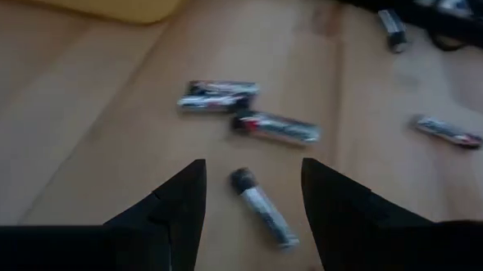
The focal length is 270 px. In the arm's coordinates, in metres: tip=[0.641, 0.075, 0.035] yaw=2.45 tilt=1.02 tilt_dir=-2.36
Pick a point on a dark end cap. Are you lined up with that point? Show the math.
Dark end cap: at (243, 179)
Going straight down, the gripper lands at: (233, 200)
Gap right in the image: about 0.004 m
Gap up in the image: about 0.010 m
Image right, in the arm's axes = (cos(yaw), sin(yaw)) = (cos(2.45), sin(2.45)) = (-0.770, 0.638)
Image up, in the arm's axes = (-sin(yaw), cos(yaw)) = (-0.638, -0.770)
Move = gap right * image right + gap up * image up = 0.004 * (-0.770, 0.638) + 0.010 * (-0.638, -0.770) = (-0.009, -0.005) m
Goal = tip + move = (0.641, 0.075) + (-0.009, -0.005) = (0.632, 0.070) m
Length of the move = sqrt((-0.009)^2 + (-0.005)^2) = 0.010 m
Lined up (within 0.02 m)? 0.010 < 0.02, so yes
